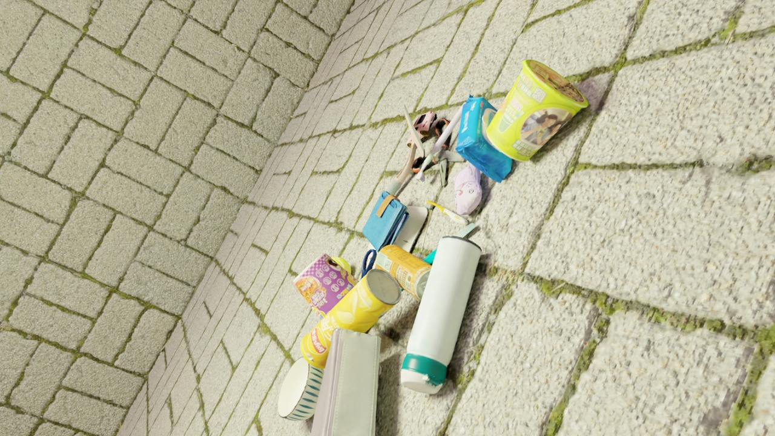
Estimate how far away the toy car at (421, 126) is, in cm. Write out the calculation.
Opposite edges: (435, 112), (407, 145)
Physical size ≈ 9.8 cm
Apparent size = sqrt((435 - 407)^2 + (145 - 112)^2) = 43 px
Focal length ≈ 560 px
Distance = focal length * physical size / apparent size = 560 * 9.8 / 43 = 127.6 cm
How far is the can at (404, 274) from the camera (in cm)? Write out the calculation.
Opposite edges: (377, 253), (426, 283)
Physical size ≈ 9.6 cm
Apparent size = sqrt((426 - 377)^2 + (283 - 253)^2) = 57 px
Distance = focal length * physical size / apparent size = 560 * 9.6 / 57 = 94.3 cm
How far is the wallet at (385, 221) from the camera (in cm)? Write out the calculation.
Opposite edges: (398, 199), (372, 246)
Physical size ≈ 10.5 cm
Apparent size = sqrt((398 - 372)^2 + (246 - 199)^2) = 54 px
Distance = focal length * physical size / apparent size = 560 * 10.5 / 54 = 108.9 cm
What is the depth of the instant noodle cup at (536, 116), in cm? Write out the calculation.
Opposite edges: (560, 75), (504, 154)
Physical size ≈ 14.5 cm
Apparent size = sqrt((560 - 504)^2 + (154 - 75)^2) = 97 px
Distance = focal length * physical size / apparent size = 560 * 14.5 / 97 = 83.7 cm
